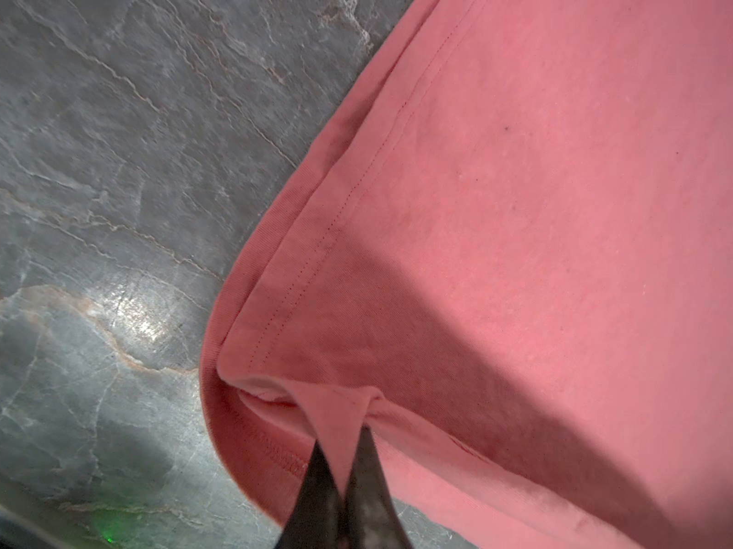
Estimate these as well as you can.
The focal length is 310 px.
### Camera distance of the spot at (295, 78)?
approximately 131 millimetres

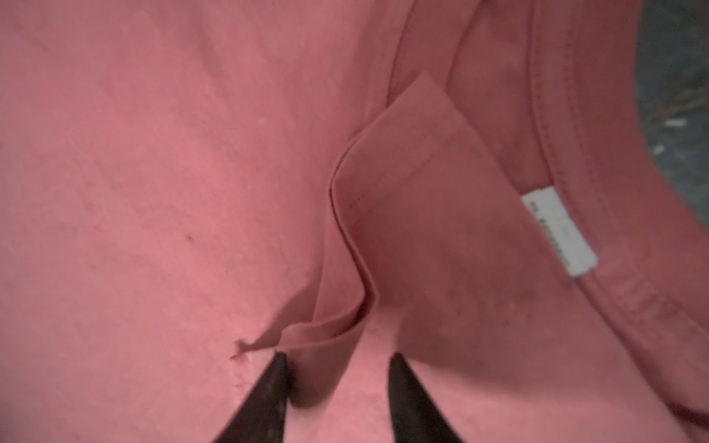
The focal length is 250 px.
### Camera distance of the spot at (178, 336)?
approximately 149 millimetres

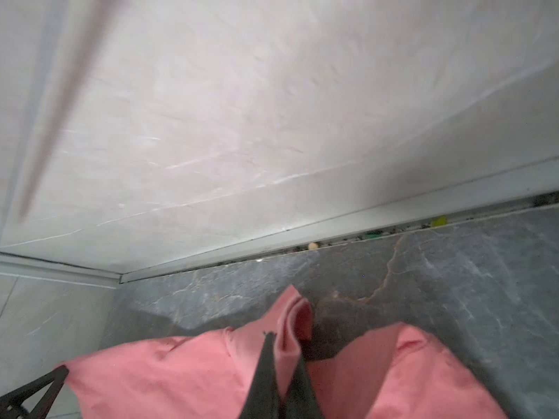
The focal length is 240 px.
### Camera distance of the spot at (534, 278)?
approximately 133 millimetres

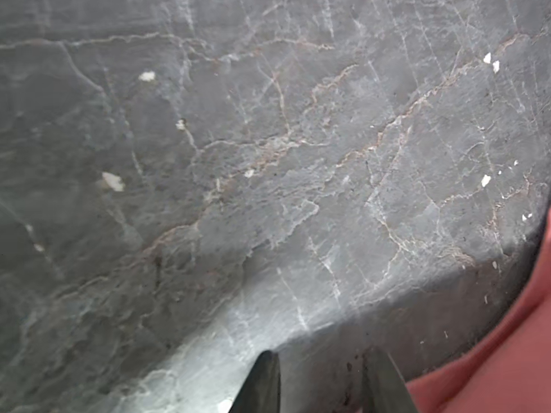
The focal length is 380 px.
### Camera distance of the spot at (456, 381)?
approximately 158 millimetres

